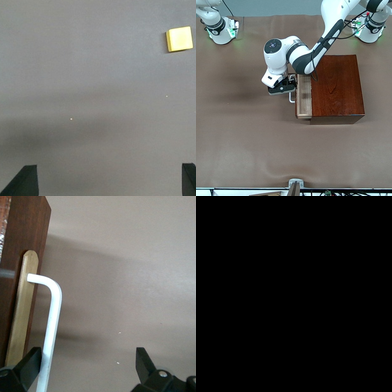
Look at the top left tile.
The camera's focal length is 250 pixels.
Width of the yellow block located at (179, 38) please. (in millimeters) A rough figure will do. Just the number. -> 57
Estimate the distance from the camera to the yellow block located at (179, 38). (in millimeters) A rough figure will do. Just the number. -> 553
